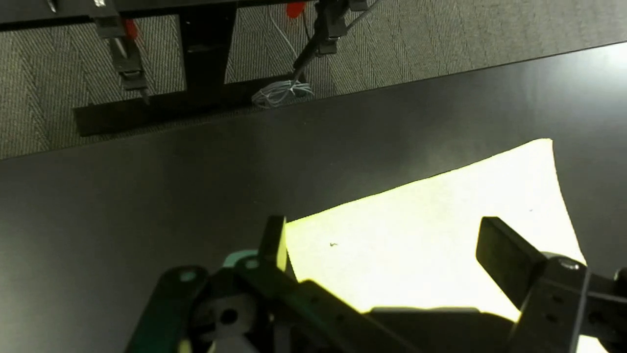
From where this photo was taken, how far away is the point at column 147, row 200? 318 mm
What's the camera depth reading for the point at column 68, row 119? 970 mm
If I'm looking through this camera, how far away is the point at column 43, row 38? 965 mm
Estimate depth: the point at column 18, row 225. 288 mm
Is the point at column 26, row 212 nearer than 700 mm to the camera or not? yep
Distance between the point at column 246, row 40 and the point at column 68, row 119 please 540 mm
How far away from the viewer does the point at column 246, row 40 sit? 1097 mm
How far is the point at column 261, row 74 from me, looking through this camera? 1106 mm
